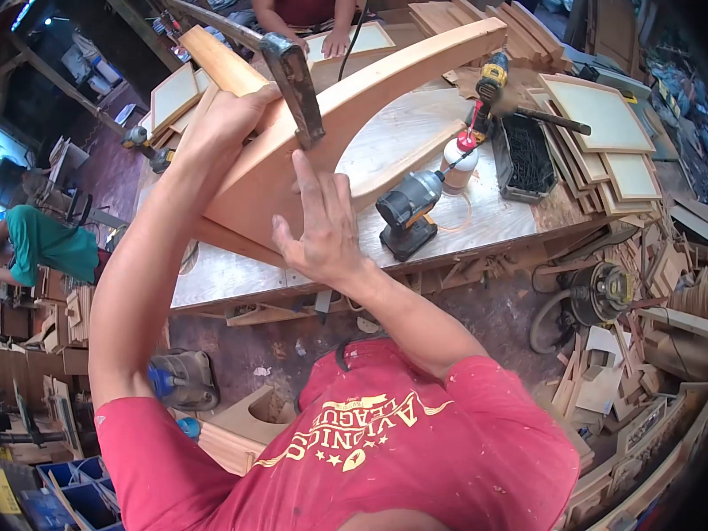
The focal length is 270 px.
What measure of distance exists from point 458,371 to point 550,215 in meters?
0.504

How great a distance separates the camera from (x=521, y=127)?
0.508 meters

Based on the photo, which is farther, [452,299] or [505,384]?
[452,299]

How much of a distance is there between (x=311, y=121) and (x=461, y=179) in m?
0.417

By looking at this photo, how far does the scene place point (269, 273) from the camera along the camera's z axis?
24.34 inches

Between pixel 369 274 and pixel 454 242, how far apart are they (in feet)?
1.037

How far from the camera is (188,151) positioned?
0.634ft

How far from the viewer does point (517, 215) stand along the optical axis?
56.1cm

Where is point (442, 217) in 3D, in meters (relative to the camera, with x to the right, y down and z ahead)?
(0.199, -0.108, 0.586)

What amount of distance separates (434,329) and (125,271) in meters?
0.349

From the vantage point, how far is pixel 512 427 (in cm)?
19.2

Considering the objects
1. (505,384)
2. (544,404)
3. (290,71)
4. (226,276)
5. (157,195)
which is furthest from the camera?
(544,404)

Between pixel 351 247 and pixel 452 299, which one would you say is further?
pixel 452 299

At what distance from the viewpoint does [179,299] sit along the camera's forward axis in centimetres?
64.7

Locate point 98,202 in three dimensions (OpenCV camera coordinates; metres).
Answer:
(-3.014, -0.745, 2.084)

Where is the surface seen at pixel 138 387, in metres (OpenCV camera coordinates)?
(-0.192, 0.112, 0.169)

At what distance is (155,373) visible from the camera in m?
1.021

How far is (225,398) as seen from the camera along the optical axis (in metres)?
1.456

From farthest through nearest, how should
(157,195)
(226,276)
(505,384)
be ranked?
(226,276) → (505,384) → (157,195)

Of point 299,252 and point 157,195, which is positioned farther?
point 299,252

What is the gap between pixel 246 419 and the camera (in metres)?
0.984

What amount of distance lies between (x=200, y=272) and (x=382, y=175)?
52.7 centimetres

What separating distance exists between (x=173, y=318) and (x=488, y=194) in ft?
6.476
